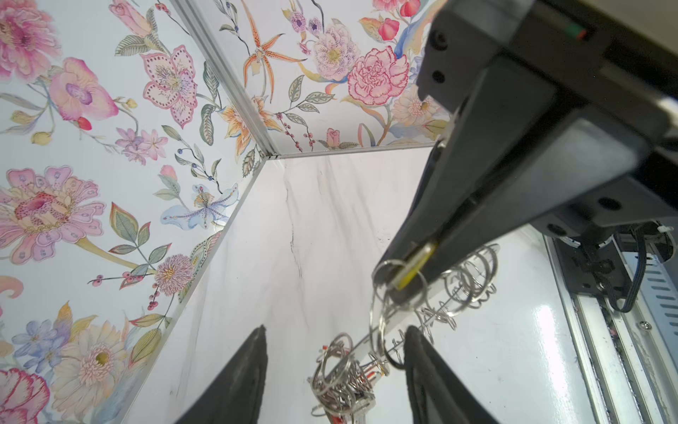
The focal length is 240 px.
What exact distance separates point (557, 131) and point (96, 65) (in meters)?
0.68

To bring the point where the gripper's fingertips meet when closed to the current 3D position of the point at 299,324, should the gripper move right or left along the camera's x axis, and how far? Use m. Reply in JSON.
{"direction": "left", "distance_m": 0.067}

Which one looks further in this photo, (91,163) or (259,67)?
(259,67)

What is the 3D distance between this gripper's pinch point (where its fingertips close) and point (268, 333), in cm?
42.0

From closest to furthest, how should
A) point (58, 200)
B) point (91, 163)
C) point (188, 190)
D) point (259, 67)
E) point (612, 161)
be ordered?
point (612, 161) < point (58, 200) < point (91, 163) < point (188, 190) < point (259, 67)

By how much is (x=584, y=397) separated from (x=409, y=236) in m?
0.40

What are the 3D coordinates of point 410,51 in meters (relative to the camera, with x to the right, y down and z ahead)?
(0.171, -0.331, 0.542)

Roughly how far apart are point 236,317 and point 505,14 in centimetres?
56.5

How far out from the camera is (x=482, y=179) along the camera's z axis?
0.07 m

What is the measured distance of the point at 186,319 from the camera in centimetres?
53.1

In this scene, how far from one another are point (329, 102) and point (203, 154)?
14.94 inches

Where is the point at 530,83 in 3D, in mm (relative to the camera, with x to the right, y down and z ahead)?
(57, -33, 69)

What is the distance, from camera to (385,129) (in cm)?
70.9

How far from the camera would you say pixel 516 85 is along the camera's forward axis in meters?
0.07

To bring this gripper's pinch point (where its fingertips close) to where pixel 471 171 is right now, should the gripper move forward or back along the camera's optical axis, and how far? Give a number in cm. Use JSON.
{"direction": "back", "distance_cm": 1.9}

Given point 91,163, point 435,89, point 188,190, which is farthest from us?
point 188,190

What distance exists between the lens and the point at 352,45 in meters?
0.56

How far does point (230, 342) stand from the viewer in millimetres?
467

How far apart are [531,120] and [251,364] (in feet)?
0.36

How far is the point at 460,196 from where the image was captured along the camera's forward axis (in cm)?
7.6

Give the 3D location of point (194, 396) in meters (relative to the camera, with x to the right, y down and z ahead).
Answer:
(-0.252, 0.319, 0.425)

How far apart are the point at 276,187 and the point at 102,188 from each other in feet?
1.23

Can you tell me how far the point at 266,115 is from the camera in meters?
0.78

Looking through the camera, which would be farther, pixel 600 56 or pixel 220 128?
pixel 220 128

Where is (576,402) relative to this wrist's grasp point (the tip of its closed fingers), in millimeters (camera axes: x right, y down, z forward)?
(292, 171, 192)

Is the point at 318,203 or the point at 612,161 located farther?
the point at 318,203

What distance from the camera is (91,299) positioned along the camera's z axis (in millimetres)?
448
